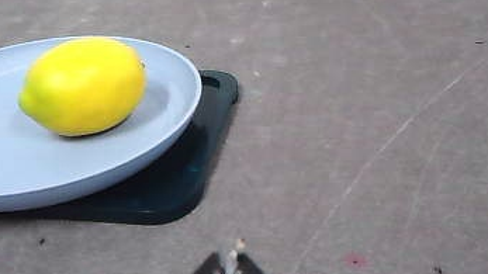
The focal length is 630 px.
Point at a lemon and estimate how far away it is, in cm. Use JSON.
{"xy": [83, 86], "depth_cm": 36.1}
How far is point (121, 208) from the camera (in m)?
0.33
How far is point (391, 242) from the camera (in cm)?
30.5
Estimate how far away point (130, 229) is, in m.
0.33
